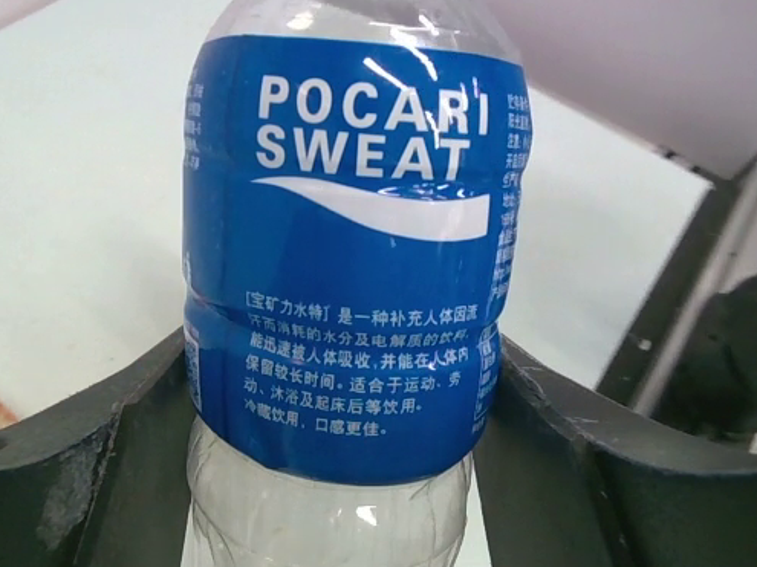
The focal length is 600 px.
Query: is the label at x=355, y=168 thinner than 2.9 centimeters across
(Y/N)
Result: N
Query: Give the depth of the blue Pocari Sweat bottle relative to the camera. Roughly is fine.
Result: 8 centimeters
